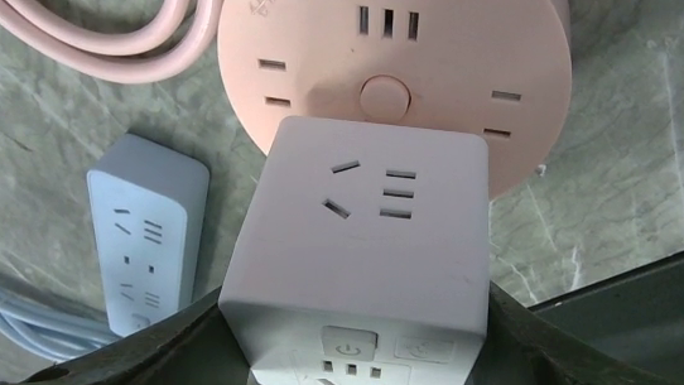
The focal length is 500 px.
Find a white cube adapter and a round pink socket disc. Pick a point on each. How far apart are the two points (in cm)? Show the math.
White cube adapter: pixel (362, 253), depth ≈ 11.5 cm
Round pink socket disc: pixel (394, 38), depth ≈ 13.0 cm
Difference across the image ≈ 5.6 cm
Depth difference = 13.0 - 11.5 = 1.5 cm
Straight-line distance = √(difference across the image² + depth difference²) = √(5.6² + 1.5²) = 5.8 cm
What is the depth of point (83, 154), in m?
0.235
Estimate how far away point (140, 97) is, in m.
0.200
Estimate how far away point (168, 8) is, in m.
0.156
